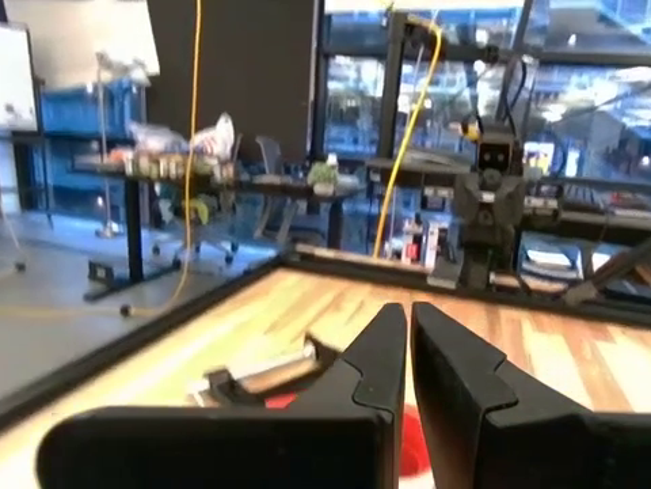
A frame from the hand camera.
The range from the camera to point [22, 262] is 347 cm.
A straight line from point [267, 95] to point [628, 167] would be 295 cm long.
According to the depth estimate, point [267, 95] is 368 cm from the camera.
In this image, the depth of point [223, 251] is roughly 371 cm.
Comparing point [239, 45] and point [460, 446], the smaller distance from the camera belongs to point [460, 446].
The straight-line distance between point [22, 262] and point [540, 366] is 390 cm.
